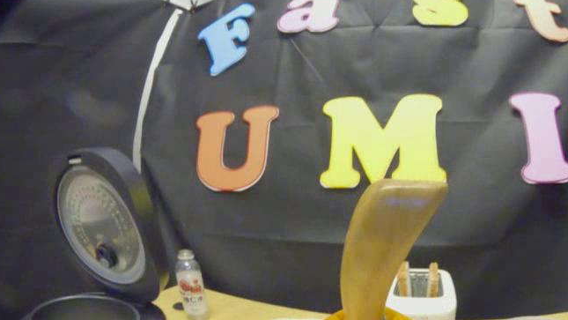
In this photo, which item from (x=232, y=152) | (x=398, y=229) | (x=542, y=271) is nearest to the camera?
(x=398, y=229)

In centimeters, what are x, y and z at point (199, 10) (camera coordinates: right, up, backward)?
(-49.5, 87.3, -121.5)

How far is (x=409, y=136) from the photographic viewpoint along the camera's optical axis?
740 millimetres

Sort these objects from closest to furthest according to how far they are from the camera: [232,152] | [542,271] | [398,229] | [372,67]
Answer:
[398,229] < [542,271] < [372,67] < [232,152]

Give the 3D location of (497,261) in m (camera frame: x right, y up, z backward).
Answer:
(0.548, -0.292, -0.537)

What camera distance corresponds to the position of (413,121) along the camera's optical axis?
0.74 m

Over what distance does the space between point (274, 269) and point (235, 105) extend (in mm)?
628

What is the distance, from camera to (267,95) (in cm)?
94.2

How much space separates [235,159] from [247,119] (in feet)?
0.50

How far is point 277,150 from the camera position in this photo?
0.88m

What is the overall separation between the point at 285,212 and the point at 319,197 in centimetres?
11.2

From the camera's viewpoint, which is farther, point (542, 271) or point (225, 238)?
point (225, 238)

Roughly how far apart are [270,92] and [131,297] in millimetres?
791

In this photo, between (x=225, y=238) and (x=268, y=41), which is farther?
(x=268, y=41)

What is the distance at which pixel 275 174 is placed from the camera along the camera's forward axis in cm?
86.0

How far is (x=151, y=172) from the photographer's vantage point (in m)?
1.06

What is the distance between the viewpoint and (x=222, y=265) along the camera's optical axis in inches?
34.26

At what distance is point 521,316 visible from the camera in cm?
46.0

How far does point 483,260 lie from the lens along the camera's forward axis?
556mm

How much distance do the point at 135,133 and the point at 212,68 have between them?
41.2cm

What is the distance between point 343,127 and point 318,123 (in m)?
0.08

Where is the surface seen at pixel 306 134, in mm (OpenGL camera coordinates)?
(67, 87, -854)

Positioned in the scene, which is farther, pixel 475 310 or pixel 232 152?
pixel 232 152
